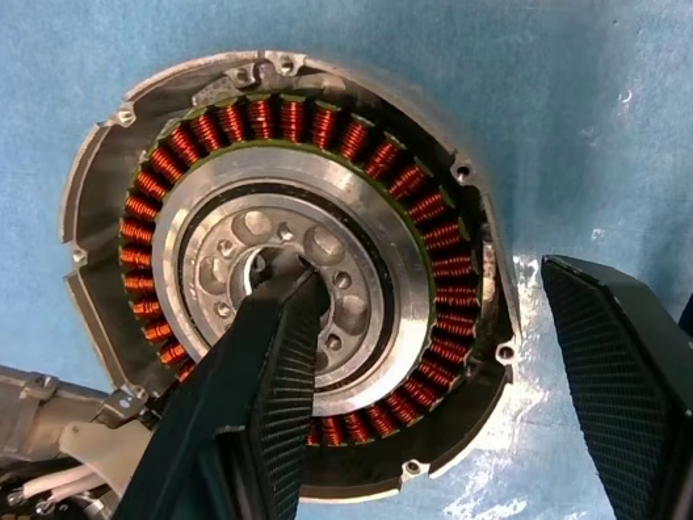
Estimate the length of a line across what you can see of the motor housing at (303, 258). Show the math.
Physical span: about 9.6 cm
Edge pixels: (89, 132), (510, 381)
Apparent span = sqrt((510 - 89)^2 + (381 - 132)^2) = 489 px
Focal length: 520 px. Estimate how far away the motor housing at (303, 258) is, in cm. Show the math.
Distance = focal length * physical span / apparent span = 520 * 9.6 / 489 = 10.2 cm
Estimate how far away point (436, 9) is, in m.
0.110
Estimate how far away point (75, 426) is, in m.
0.104
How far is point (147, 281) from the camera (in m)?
0.115
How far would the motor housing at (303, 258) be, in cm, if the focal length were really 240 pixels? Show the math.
Distance = focal length * physical span / apparent span = 240 * 9.6 / 489 = 4.7 cm
